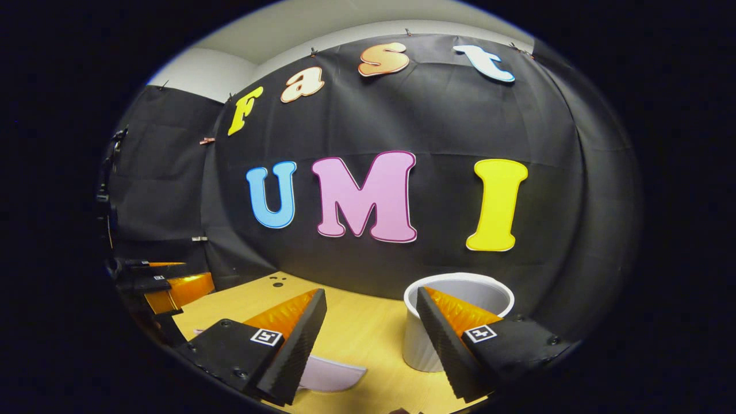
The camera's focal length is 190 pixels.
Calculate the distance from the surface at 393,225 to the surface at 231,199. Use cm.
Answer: Looks like 94.7 centimeters.
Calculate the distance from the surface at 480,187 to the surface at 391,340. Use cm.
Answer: Looks like 56.4 centimeters.
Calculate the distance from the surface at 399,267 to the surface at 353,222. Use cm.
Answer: Looks like 22.9 centimeters.
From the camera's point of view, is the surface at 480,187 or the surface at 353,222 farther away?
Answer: The surface at 353,222 is further.
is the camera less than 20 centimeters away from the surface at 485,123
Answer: nope
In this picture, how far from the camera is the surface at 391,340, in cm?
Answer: Roughly 41.2 centimeters from the viewpoint.
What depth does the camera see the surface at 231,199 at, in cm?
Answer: Close to 86.1 centimeters.
